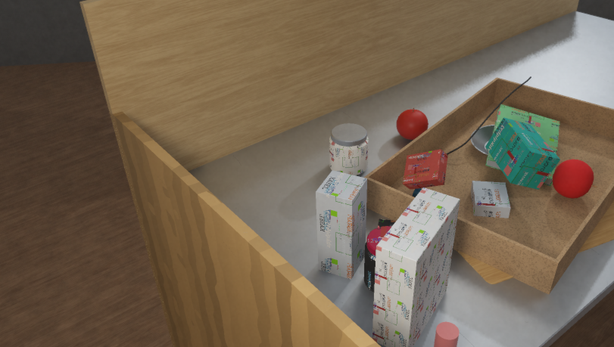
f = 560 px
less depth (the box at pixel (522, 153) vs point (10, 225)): box at pixel (522, 153)
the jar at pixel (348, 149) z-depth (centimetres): 124
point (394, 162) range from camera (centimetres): 122
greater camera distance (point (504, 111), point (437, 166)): point (504, 111)
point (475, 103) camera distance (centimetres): 145
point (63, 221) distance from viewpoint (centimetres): 258
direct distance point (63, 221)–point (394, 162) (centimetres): 191
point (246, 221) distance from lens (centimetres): 117
